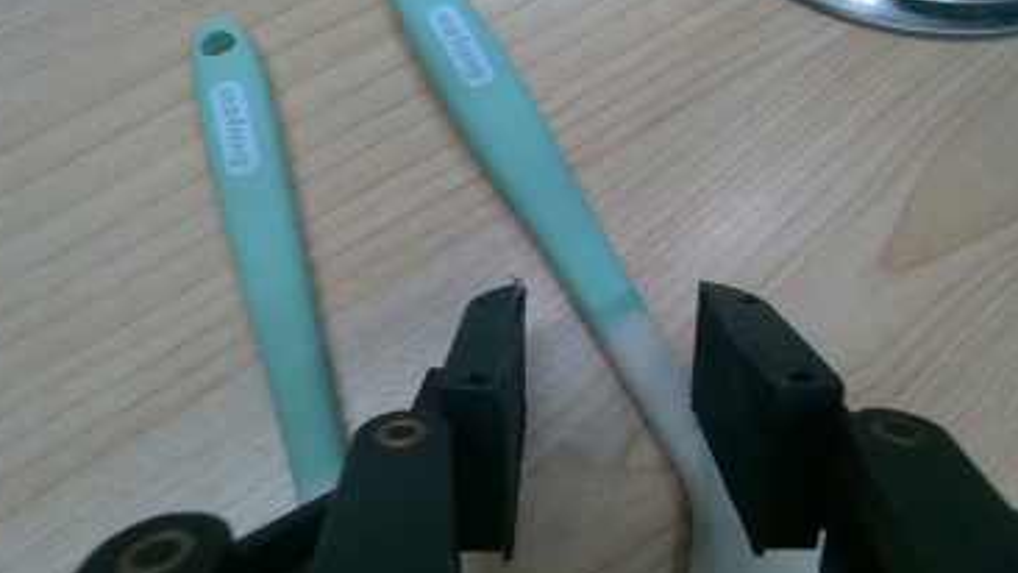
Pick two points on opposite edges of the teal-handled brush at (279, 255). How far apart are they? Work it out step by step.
Actual span ≈ 1.3 cm
Endpoints: (238, 264), (303, 250)
Span in the image = √((303 − 238)² + (264 − 250)²) = 66 px
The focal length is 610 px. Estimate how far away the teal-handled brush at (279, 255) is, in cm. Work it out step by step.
Distance = focal length × actual span / span in the image = 610 × 1.3 / 66 = 12.0 cm
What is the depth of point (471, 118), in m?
0.13
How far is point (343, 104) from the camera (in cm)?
13.7
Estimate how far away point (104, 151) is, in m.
0.13
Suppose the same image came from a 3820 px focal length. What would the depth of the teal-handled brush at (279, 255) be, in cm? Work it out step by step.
Distance = focal length × actual span / span in the image = 3820 × 1.3 / 66 = 75.2 cm
